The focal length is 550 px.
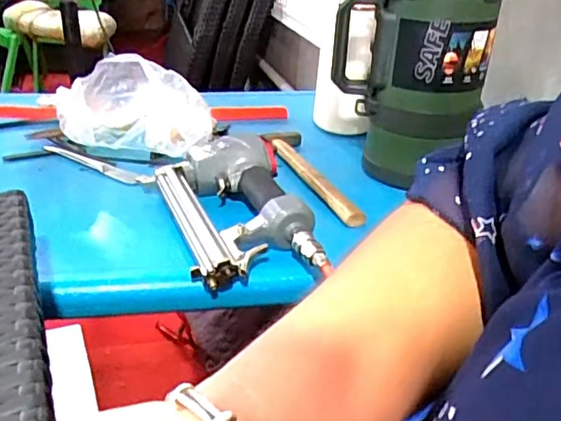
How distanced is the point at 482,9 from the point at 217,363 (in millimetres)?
688

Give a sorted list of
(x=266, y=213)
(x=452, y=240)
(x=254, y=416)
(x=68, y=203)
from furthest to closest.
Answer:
(x=68, y=203)
(x=266, y=213)
(x=452, y=240)
(x=254, y=416)

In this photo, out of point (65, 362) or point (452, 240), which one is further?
point (65, 362)

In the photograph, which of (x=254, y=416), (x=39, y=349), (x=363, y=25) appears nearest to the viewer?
(x=254, y=416)

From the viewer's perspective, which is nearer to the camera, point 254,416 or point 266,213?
point 254,416

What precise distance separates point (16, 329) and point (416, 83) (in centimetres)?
54.5

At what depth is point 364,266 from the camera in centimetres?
27.8

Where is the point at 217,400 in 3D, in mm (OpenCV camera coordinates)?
(-22, 66, 188)

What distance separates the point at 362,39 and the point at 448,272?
661mm

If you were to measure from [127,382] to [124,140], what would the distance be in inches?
21.03

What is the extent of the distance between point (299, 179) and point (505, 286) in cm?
52.6

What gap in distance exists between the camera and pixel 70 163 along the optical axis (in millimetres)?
755

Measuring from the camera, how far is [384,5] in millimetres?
688

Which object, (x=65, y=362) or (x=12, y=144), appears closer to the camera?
(x=12, y=144)

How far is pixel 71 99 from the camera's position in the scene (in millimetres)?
703

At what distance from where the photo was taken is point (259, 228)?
1.895ft

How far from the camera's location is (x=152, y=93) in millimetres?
829

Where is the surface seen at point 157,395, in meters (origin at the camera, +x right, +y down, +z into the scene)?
(-0.249, 0.376, 1.097)

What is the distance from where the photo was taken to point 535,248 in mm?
235

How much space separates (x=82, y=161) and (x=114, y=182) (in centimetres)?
8.0

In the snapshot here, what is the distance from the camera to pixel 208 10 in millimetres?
1893

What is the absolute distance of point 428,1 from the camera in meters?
0.65

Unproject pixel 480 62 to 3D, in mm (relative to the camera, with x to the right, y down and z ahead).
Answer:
(244, -181, 690)
